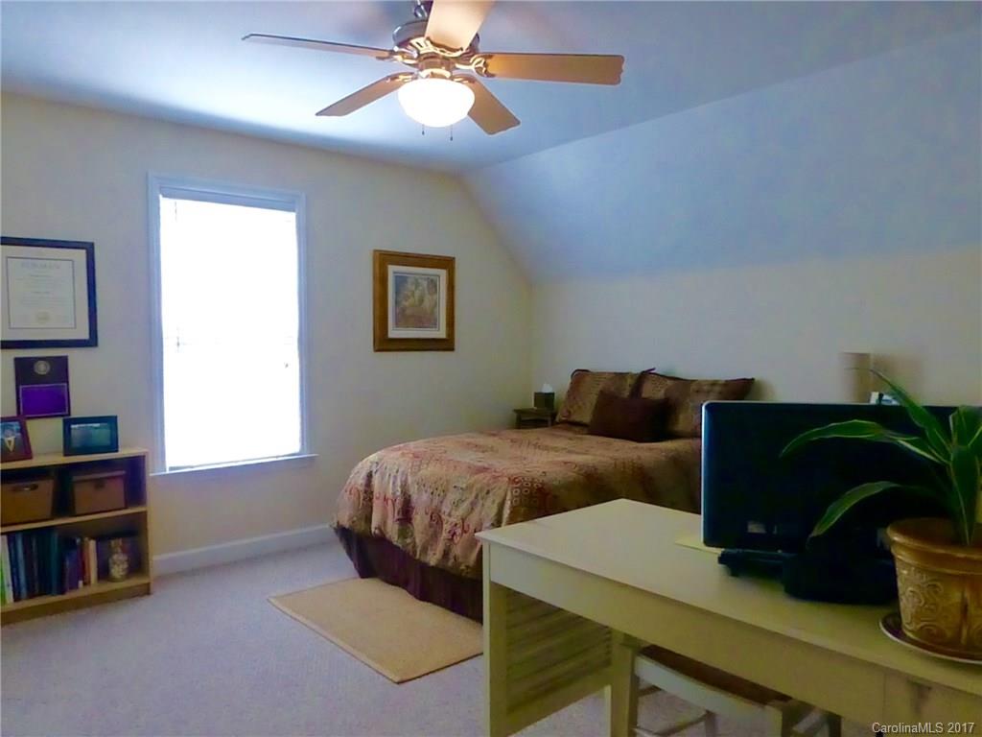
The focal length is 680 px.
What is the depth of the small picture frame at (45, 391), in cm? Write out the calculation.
Opposite edges: (42, 356), (42, 418)
Real size ≈ 30.5 cm
Apparent size = 418 − 356 = 62 px
Distance from the camera = focal length × real size ÷ apparent size = 680 × 30.5 ÷ 62 = 334.5 cm
